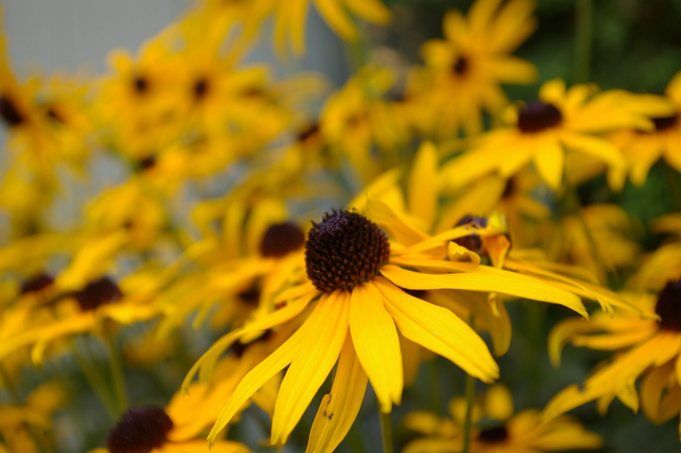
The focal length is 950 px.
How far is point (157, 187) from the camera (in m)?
0.35
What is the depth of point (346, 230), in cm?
20.9
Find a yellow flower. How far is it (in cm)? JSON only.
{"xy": [367, 319], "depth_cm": 18.4}
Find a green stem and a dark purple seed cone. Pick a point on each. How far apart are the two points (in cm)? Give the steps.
Green stem: at (116, 374), depth ≈ 24.6 cm
Dark purple seed cone: at (345, 251), depth ≈ 20.0 cm
Offset in the image plane ≈ 6.8 cm
Depth offset = 24.6 − 20.0 = 4.6 cm
Total distance = √(offset in the image plane² + depth offset²) = √(6.8² + 4.6²) = 8.2 cm
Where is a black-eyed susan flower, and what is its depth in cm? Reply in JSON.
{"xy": [555, 134], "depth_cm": 25.9}
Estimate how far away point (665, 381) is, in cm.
20.7
